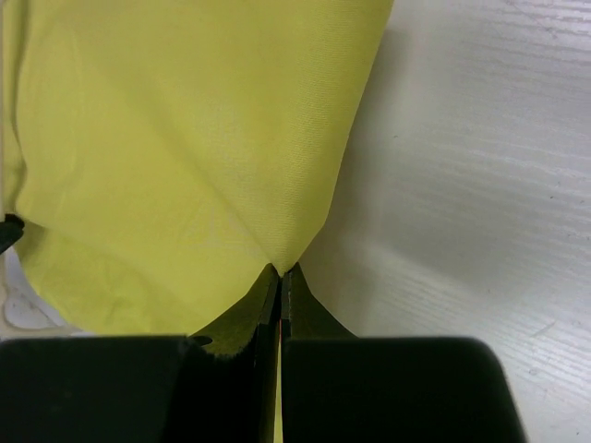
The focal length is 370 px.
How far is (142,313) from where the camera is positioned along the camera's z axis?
25.4cm

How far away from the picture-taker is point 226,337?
77 millimetres

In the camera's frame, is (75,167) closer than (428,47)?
No

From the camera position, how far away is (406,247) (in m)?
0.174

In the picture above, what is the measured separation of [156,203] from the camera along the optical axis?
0.226 m

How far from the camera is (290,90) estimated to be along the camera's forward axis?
0.482 ft

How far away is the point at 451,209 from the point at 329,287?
0.077 metres

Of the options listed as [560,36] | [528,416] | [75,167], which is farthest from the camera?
[75,167]

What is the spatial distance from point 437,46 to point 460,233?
0.080 meters

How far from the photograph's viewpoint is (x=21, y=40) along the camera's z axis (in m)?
0.271

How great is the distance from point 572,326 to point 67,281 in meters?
0.334

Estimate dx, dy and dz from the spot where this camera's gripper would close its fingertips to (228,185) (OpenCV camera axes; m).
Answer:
(-0.026, -0.037, 0.018)

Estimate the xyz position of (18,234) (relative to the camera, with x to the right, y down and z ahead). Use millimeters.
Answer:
(-228, 9, 294)

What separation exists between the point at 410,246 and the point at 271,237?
0.225 feet

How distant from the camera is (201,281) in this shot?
8.54 inches

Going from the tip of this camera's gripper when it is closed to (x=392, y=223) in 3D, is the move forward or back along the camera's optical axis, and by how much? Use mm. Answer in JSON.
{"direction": "forward", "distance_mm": 26}

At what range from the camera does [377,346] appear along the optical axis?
3.3 cm

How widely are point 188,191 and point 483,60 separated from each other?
0.524ft

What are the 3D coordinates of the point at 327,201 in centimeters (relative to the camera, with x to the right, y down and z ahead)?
(1.3, -1.0, 15.5)

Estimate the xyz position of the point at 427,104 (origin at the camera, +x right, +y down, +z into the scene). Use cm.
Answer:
(5.6, -5.1, 15.7)

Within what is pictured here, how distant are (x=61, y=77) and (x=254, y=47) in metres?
0.177

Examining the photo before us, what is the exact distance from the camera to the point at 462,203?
157mm

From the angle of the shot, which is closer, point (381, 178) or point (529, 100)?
point (529, 100)

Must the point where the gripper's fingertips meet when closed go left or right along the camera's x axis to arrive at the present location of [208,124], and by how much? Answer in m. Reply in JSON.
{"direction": "left", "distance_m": 0.038}

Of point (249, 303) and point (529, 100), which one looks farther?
point (529, 100)

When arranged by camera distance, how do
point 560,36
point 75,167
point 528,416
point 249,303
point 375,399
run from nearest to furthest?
point 375,399
point 249,303
point 560,36
point 528,416
point 75,167

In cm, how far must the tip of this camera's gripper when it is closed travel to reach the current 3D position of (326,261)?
5.4
